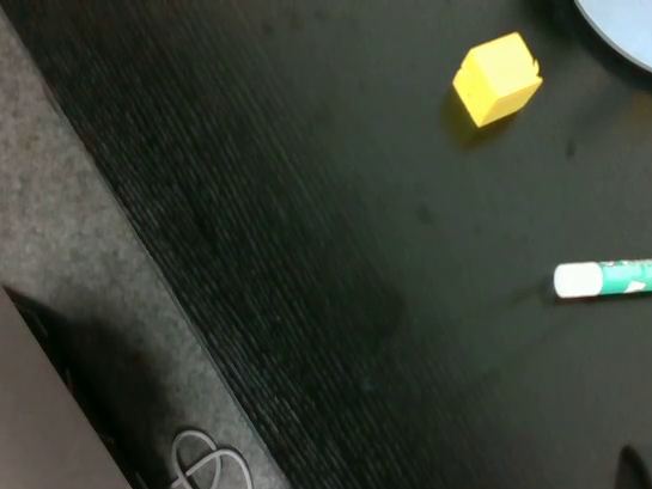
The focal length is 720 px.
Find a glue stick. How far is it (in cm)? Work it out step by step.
Position in the image: (607, 277)
Endpoints: (621, 261), (623, 293)
Span in the image = √((623 − 621)² + (293 − 261)²) = 32 px
Actual span ≈ 2.0 cm
Depth = focal length × actual span / span in the image = 720 × 2.0 / 32 = 45.0 cm
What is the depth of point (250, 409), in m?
0.38
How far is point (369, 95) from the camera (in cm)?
44.1
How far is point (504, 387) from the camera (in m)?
0.42
